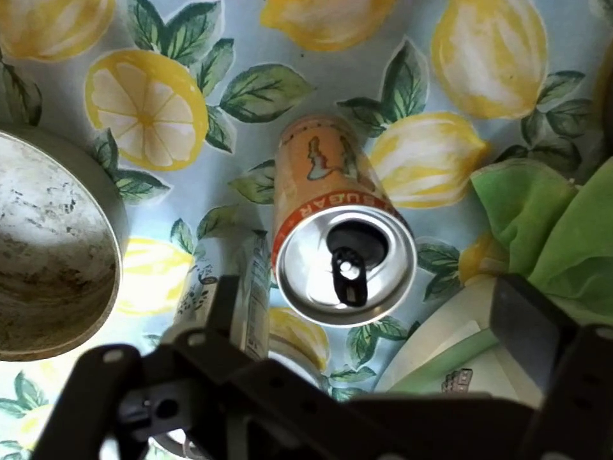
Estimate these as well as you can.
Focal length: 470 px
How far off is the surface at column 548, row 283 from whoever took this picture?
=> 32.6cm from the camera.
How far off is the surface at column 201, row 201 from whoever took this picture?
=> 32.8cm from the camera.
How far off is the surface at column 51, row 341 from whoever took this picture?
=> 32.2cm from the camera.
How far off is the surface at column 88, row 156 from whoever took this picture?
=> 30.5cm from the camera.
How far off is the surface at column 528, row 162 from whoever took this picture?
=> 31.3cm from the camera.
